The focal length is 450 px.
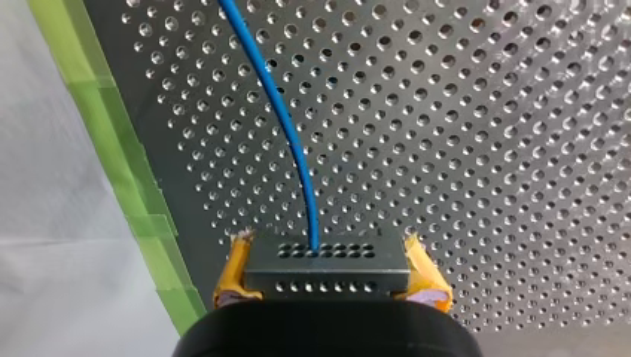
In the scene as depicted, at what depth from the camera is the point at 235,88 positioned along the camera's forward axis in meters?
0.331

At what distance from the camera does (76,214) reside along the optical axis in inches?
16.53

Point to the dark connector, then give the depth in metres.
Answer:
(328, 269), 0.108 metres

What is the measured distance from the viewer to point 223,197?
0.385 metres

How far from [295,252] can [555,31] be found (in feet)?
0.859

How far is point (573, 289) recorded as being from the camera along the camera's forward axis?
0.402 metres

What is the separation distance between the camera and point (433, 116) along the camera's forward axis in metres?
0.327

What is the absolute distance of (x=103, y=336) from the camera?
51.7cm

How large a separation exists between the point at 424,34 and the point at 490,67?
5.1 centimetres

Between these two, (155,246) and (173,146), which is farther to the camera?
(155,246)

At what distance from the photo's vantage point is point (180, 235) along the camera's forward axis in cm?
41.5

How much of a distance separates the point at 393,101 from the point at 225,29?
0.422 ft

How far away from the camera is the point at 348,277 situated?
0.108m

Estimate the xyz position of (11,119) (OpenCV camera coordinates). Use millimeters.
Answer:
(-252, -59, 370)

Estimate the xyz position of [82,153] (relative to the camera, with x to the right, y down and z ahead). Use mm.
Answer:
(-198, -31, 379)

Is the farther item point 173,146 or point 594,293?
point 594,293

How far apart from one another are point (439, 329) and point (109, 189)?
378 mm

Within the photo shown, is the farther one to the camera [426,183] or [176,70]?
[426,183]
